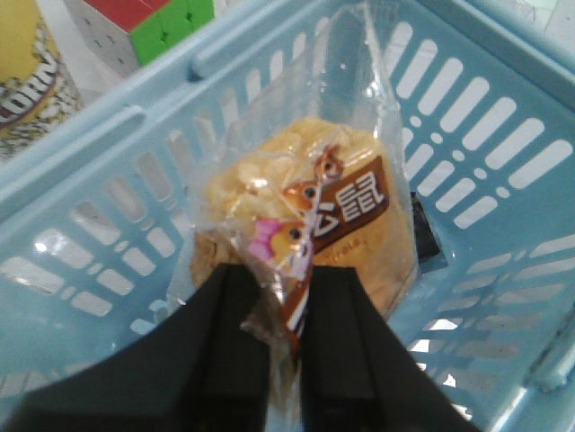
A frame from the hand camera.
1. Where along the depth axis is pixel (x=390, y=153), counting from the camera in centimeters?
~13.9cm
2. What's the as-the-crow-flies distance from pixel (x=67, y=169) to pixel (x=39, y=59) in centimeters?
~15.5cm
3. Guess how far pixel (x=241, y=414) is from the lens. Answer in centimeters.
~7.4cm
